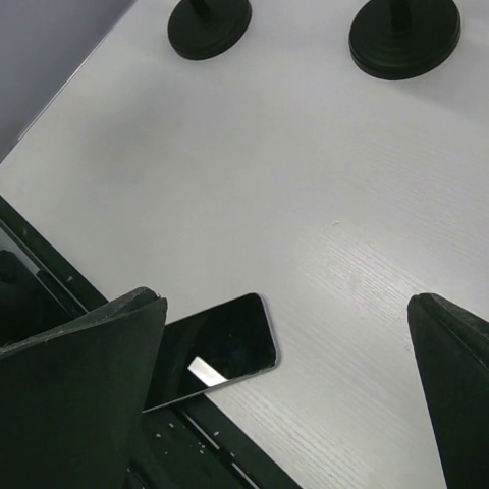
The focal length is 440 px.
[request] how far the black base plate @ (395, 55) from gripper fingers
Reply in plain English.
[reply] The Euclidean distance from the gripper fingertips to the black base plate @ (395, 55) is 368 mm.
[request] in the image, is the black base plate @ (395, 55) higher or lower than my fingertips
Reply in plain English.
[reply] In the image, the black base plate @ (395, 55) appears higher than the fingertips.
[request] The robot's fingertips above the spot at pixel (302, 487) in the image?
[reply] Yes.
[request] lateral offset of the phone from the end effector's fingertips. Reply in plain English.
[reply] The lateral move that lines the hand up with the phone is 64 mm left.
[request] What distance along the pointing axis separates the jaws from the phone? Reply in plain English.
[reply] Ignoring sideways offset, the phone is ahead of the fingertips along the tool axis by 101 mm.
